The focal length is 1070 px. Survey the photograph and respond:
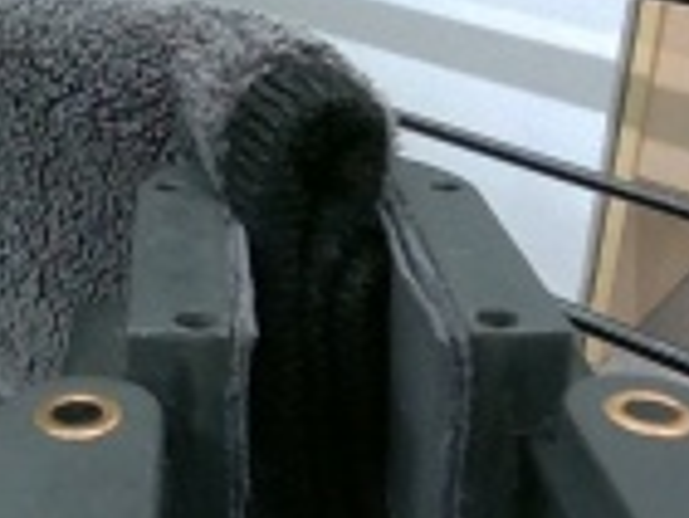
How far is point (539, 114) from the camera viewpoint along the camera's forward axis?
1.524m

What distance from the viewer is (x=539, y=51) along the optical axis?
1.480 metres

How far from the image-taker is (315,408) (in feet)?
0.309

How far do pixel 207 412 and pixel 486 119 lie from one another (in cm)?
152.9

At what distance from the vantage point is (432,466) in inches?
3.25

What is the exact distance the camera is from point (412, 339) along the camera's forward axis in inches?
3.41

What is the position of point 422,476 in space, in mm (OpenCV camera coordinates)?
(6, 16, 84)

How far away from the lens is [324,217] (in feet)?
0.318

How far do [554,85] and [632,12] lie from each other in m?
0.150

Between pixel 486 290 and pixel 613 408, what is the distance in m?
0.014

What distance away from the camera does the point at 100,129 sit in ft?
0.361

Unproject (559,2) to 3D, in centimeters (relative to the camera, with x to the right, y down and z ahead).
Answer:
(28.0, -34.2, 143.4)

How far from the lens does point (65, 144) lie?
113mm

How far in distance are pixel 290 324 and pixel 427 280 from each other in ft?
0.045

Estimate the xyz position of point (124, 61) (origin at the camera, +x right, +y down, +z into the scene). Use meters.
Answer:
(-0.023, -0.021, 0.110)

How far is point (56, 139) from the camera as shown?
4.50 inches
